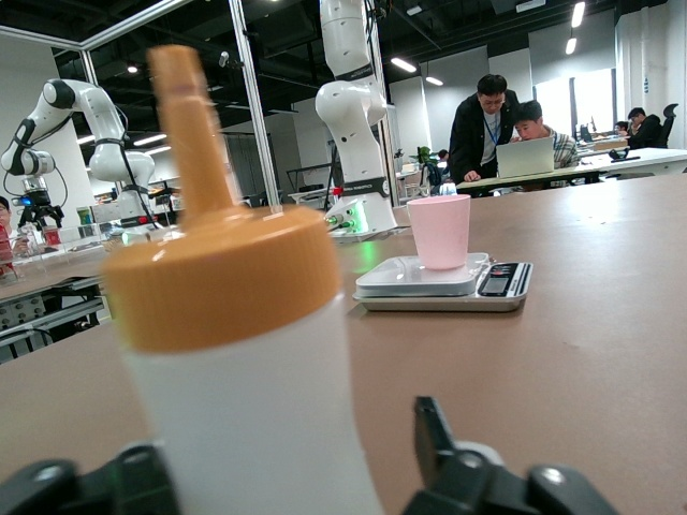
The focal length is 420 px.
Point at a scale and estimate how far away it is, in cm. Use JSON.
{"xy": [399, 284], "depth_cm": 48.1}
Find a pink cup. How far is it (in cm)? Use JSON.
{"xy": [440, 219], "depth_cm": 47.9}
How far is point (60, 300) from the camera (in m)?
1.233
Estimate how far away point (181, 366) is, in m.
0.078
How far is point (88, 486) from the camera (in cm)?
10.5
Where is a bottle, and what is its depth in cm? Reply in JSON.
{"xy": [228, 308], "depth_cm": 7.5}
